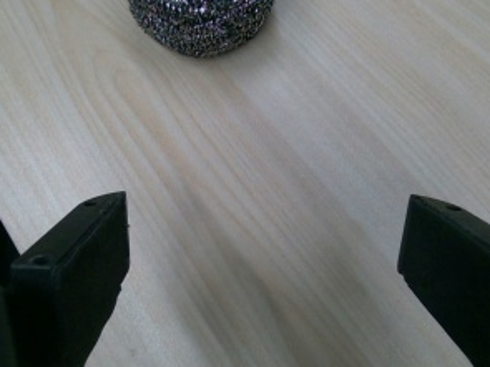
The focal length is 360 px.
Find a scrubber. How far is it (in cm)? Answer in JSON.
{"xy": [203, 14], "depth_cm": 12.2}
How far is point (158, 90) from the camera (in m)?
0.149
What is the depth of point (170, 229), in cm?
13.5
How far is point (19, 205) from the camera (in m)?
0.142
